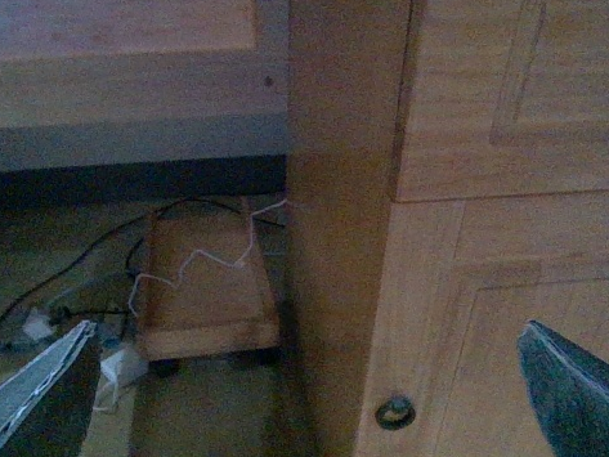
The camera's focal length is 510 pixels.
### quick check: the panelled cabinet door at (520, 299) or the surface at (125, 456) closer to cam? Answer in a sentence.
Comparing how far the panelled cabinet door at (520, 299) and the surface at (125, 456) are from the camera, the nearer is the panelled cabinet door at (520, 299).

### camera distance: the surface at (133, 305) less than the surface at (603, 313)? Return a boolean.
False

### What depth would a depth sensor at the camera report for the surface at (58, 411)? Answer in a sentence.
The camera depth at the surface at (58, 411) is 80mm.

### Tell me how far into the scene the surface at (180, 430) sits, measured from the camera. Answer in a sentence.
From where the picture was taken, the surface at (180, 430) is about 898mm away.

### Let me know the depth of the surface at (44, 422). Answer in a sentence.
The camera sees the surface at (44, 422) at a depth of 76mm.

